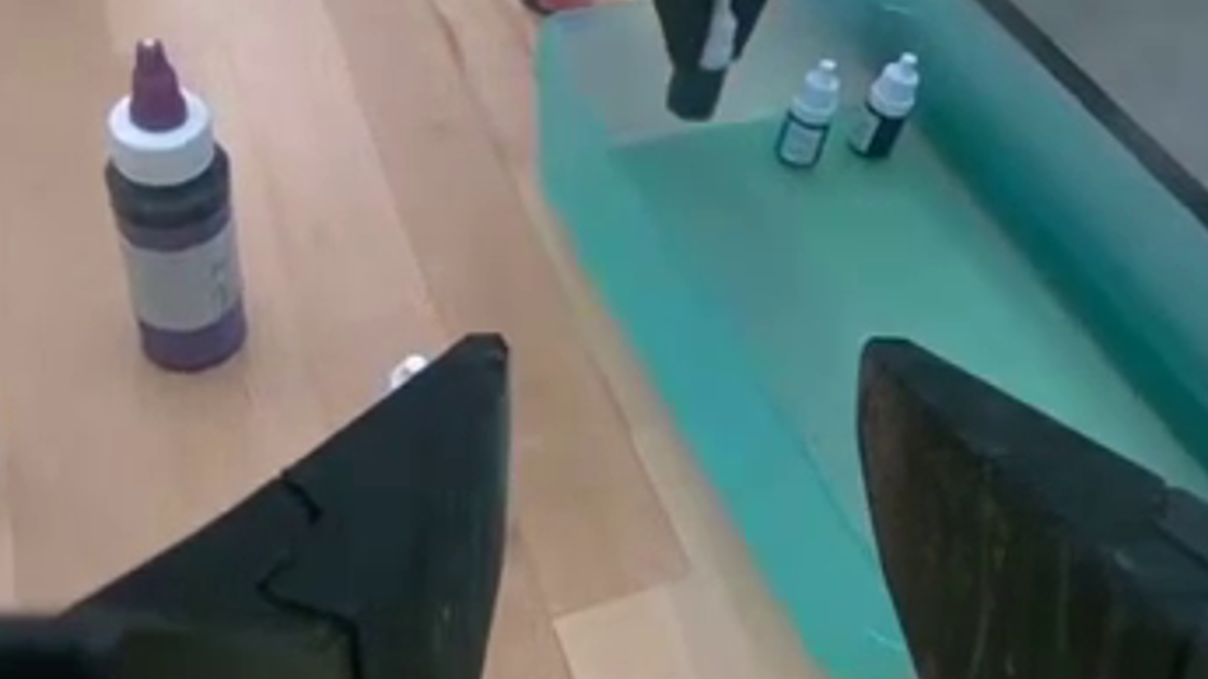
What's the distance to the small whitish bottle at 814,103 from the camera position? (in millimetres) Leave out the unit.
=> 461
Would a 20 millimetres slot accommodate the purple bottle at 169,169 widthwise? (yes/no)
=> no
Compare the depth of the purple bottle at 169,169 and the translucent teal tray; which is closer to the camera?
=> purple bottle
